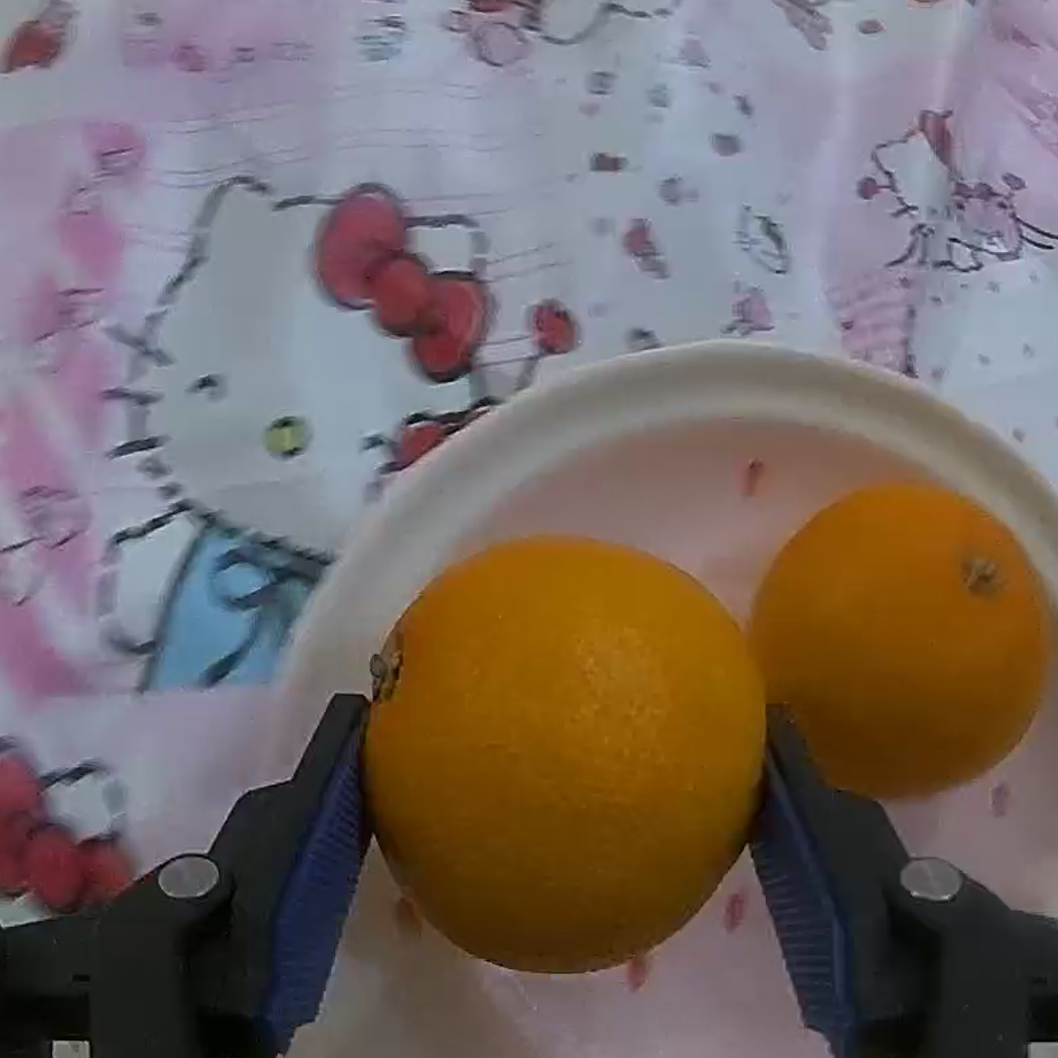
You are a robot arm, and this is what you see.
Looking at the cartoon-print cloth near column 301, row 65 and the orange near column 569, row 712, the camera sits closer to the orange.
